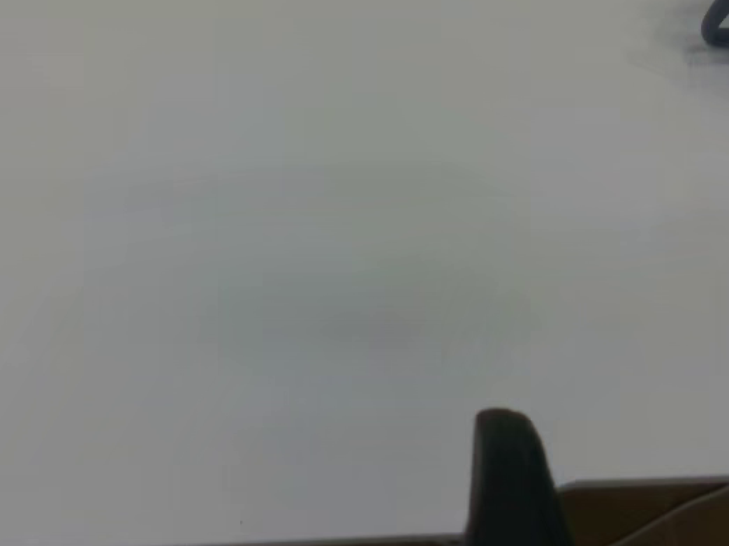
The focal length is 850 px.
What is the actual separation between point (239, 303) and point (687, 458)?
0.26 meters

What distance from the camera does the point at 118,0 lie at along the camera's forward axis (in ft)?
1.97

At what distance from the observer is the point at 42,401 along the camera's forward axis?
0.47 metres

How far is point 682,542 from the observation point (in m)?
1.46

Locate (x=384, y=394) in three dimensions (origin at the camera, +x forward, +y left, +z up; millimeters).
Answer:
(474, -11, -68)

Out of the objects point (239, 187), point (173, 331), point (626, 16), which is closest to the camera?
point (173, 331)

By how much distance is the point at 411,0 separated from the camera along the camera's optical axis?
60.1 centimetres

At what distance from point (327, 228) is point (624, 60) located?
9.21 inches

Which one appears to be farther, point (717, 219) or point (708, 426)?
point (717, 219)

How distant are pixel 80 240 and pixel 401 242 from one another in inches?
7.62

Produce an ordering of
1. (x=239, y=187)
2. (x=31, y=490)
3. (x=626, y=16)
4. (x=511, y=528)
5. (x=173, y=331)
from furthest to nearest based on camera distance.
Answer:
(x=626, y=16) > (x=239, y=187) > (x=173, y=331) > (x=31, y=490) > (x=511, y=528)

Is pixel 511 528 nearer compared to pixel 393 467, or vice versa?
pixel 511 528

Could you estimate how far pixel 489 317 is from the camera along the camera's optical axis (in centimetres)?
49.4

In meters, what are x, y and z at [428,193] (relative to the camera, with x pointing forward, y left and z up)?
(0.531, -0.040, 0.050)

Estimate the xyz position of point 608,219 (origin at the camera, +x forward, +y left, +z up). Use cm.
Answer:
(52.2, -14.8, 3.2)

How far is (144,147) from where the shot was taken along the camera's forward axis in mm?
547

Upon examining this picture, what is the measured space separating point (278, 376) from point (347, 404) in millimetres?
42

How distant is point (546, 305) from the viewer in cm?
49.8

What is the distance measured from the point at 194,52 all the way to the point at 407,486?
12.72 inches

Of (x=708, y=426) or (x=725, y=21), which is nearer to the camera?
(x=708, y=426)

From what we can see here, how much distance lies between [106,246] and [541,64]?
12.02 inches

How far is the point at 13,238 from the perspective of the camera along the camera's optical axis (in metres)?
0.52

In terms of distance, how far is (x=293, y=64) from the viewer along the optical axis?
0.58 m
